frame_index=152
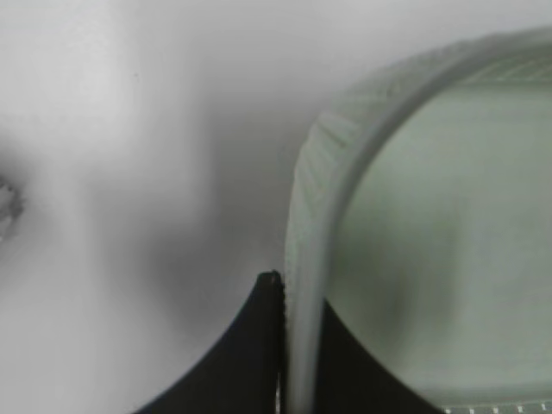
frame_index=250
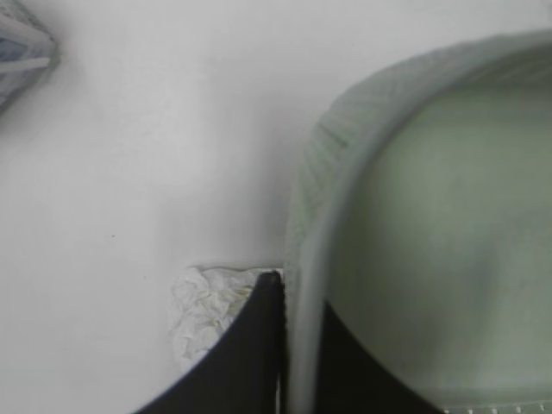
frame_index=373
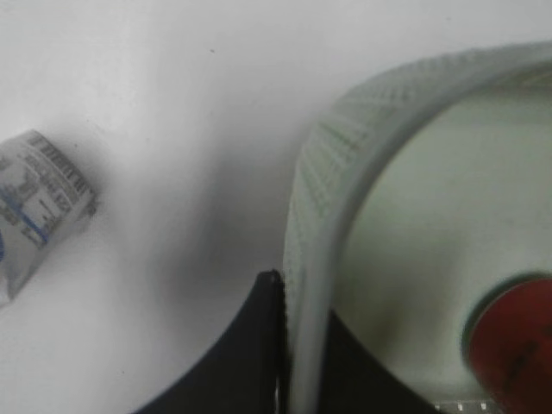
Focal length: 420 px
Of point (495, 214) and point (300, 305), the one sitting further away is point (495, 214).
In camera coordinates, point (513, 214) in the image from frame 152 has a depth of 0.178 m.
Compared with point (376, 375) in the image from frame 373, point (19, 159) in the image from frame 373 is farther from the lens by 0.096 m.
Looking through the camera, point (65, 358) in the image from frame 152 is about 0.204 m away.
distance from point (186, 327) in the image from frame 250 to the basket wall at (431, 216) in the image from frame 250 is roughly 0.139 m
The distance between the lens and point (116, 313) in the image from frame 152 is 0.202 m.
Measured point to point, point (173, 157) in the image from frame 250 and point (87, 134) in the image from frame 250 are 0.043 m apart.
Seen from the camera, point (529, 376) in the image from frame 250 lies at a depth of 0.190 m.
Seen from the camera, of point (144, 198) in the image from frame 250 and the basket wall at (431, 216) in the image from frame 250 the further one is point (144, 198) in the image from frame 250.
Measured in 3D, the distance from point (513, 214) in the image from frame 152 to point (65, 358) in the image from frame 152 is 0.213 m.
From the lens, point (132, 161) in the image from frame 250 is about 0.218 m away.
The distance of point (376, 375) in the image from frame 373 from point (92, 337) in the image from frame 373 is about 0.199 m.
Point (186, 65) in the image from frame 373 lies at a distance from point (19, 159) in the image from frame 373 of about 0.082 m.
